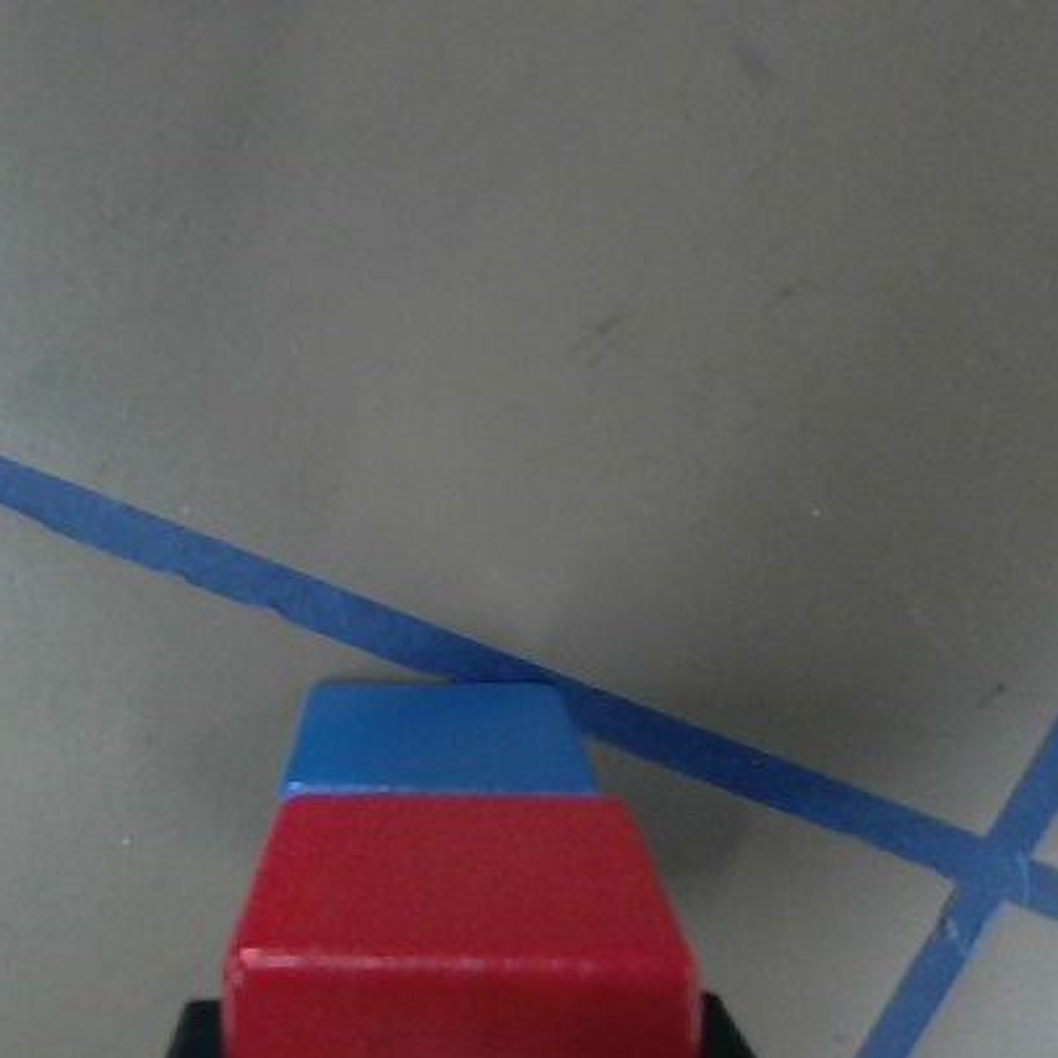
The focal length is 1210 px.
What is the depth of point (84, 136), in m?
0.208
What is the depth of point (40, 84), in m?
0.206
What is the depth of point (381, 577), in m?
0.227
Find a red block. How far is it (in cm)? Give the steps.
Position in the image: (465, 988)
Edge pixels: (225, 1022), (697, 1022)
Apparent span = 697 - 225 = 472 px
Physical span ~ 4.9 cm
Distance = focal length * physical span / apparent span = 1210 * 4.9 / 472 = 12.6 cm
